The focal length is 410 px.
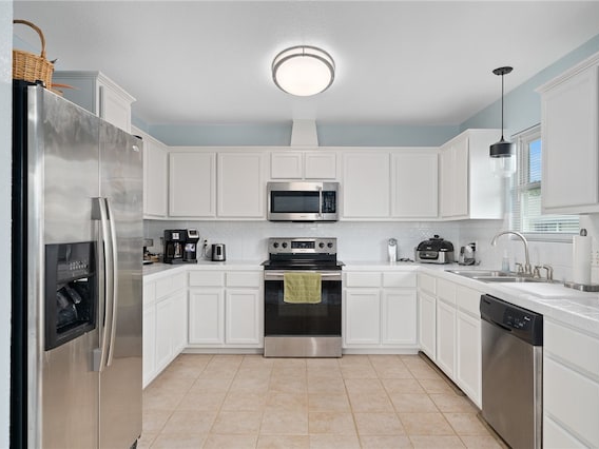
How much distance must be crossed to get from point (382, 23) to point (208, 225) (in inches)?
121

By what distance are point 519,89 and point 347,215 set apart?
78.1 inches

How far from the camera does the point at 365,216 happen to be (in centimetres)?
448

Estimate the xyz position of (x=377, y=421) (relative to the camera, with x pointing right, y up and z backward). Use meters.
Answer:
(0.51, -1.30, -2.72)

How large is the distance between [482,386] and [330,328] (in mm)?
1708

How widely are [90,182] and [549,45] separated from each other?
2.85 m

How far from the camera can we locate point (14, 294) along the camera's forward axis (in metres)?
1.40

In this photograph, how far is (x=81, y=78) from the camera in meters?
2.39

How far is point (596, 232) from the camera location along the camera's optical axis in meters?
2.47

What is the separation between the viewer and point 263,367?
12.5ft

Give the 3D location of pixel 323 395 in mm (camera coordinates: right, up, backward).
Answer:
(182, -1304, -3143)

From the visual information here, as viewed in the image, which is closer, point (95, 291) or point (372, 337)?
point (95, 291)

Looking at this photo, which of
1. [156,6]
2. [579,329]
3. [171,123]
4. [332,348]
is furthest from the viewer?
[171,123]

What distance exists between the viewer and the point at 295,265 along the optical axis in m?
4.29

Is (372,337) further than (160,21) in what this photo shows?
Yes

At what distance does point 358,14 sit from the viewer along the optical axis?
2.30 meters

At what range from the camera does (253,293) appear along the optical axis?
4152mm

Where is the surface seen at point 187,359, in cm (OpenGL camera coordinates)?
(-109, -132, -404)

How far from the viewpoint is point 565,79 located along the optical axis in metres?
2.30

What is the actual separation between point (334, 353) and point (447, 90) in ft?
8.70

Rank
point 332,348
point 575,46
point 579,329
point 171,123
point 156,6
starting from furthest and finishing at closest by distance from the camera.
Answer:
1. point 171,123
2. point 332,348
3. point 575,46
4. point 156,6
5. point 579,329

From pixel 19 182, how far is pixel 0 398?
98 centimetres
